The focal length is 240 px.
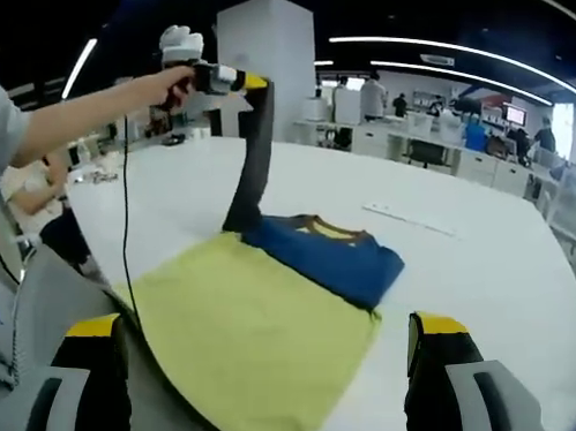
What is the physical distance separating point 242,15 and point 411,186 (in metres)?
3.21

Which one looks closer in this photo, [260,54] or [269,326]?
[269,326]

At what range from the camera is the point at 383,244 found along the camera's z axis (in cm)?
47.9

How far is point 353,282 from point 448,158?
3182mm

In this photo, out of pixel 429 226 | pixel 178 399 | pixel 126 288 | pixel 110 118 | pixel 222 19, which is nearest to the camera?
pixel 178 399

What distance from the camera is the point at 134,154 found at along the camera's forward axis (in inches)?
52.24

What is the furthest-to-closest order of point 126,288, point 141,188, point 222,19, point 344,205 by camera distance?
point 222,19
point 141,188
point 344,205
point 126,288

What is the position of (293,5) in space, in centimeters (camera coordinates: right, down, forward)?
(16.2, -290.5, 245.0)

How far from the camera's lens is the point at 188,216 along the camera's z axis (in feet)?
1.93

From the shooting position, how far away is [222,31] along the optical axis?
2685mm

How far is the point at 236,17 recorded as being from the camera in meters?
2.49

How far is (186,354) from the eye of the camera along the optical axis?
0.25 meters

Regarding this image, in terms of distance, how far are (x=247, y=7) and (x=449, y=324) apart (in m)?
3.65

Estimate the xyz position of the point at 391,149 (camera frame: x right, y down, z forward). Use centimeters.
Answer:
(113.6, -70.8, 241.8)

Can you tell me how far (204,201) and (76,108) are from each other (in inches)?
18.92

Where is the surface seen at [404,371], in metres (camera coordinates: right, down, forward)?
(0.147, 0.190, 0.229)

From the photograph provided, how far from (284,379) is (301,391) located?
25 millimetres

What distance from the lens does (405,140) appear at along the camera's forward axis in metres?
2.87

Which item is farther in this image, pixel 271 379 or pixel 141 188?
pixel 141 188

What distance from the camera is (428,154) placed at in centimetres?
281.1

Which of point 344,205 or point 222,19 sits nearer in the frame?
point 344,205

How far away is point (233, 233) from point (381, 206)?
0.40 metres

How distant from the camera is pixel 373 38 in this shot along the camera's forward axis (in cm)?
376.0
